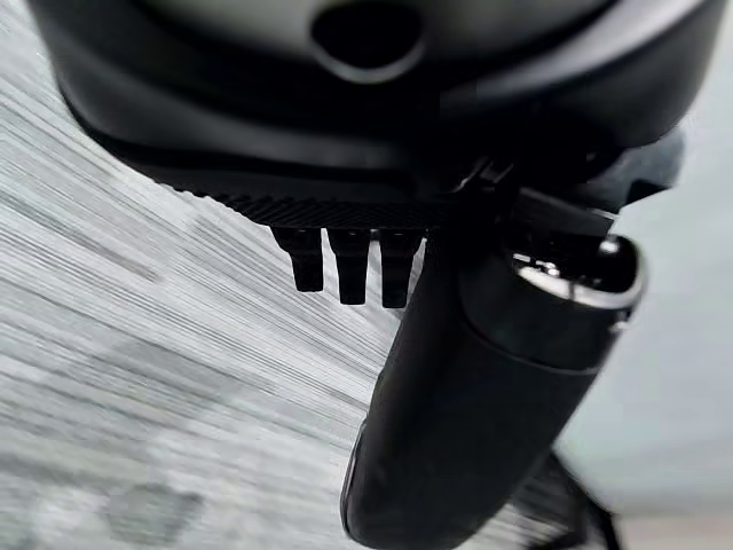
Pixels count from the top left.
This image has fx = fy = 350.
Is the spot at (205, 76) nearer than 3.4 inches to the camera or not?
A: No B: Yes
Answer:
B
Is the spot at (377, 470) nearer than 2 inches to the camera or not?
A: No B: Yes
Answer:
A
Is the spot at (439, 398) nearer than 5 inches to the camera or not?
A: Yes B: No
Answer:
A
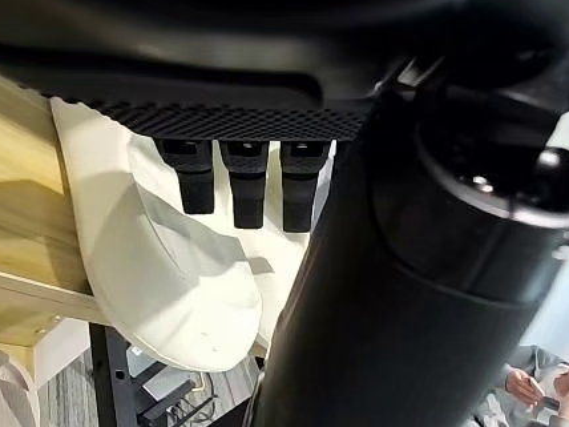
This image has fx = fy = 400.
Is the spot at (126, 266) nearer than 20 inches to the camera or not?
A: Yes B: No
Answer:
A
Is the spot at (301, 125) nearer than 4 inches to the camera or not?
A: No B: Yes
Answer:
B
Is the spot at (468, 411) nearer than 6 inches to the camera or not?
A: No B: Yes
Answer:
B
